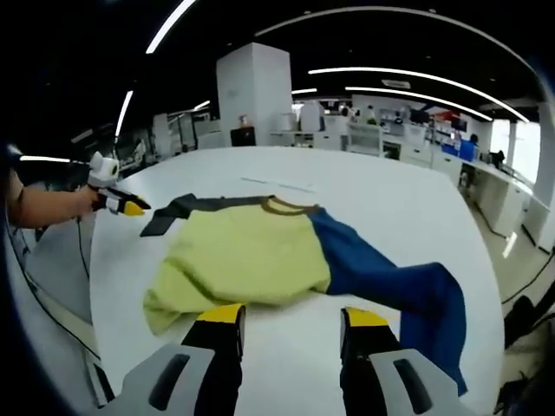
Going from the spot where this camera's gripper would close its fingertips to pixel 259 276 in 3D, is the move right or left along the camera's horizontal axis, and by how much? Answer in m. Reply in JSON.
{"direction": "left", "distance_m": 0.043}

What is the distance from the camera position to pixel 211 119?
3.391 meters

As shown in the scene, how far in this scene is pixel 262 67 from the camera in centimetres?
234.1

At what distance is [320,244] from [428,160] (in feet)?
7.028

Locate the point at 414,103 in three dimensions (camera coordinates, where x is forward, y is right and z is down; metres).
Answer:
(3.756, 3.987, -3.655)

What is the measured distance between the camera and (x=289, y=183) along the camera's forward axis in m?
0.529

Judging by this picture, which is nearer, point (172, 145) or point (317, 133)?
point (317, 133)

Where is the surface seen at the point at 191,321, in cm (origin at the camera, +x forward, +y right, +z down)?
(16.7, -10.7, 11.3)

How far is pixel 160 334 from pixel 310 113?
274.8cm

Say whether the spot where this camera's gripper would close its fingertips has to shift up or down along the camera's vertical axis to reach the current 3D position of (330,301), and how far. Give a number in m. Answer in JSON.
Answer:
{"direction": "down", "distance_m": 0.036}

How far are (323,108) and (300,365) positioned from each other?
2886 mm

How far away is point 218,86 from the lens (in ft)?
9.250

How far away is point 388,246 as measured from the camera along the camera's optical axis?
0.262 m

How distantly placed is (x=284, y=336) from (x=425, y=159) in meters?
2.275

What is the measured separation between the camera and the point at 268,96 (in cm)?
267.0

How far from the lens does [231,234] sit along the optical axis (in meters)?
0.291

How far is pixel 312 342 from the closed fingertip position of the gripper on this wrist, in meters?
0.066

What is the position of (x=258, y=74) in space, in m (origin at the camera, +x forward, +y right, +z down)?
(2.361, -0.460, -2.506)

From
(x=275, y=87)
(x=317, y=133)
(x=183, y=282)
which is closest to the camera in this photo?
(x=183, y=282)

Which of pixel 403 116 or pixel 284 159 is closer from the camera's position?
pixel 284 159

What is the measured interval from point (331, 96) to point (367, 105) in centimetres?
120.6

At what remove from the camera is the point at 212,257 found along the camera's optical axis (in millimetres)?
248

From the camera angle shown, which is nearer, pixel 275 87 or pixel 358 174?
pixel 358 174

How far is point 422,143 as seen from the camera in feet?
4.968

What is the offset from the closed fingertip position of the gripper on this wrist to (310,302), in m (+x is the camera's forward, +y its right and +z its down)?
(0.067, 0.016, 0.037)

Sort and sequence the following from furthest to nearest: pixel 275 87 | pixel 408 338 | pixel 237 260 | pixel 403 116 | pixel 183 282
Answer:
1. pixel 403 116
2. pixel 275 87
3. pixel 237 260
4. pixel 183 282
5. pixel 408 338

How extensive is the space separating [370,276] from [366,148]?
2.208 metres
